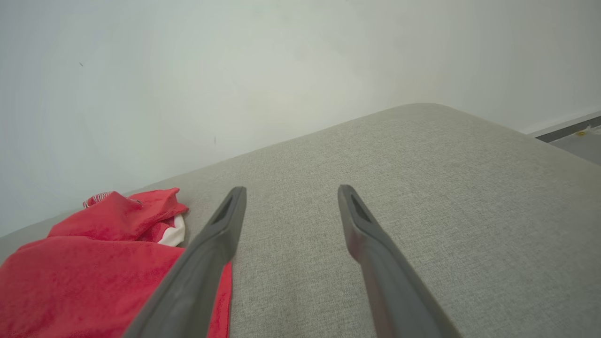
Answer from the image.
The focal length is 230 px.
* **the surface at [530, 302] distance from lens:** 0.13 m
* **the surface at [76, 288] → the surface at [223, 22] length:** 0.52 m
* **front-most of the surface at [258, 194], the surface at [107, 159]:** the surface at [258, 194]
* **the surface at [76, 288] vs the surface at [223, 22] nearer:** the surface at [76, 288]
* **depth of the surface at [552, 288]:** 0.14 m
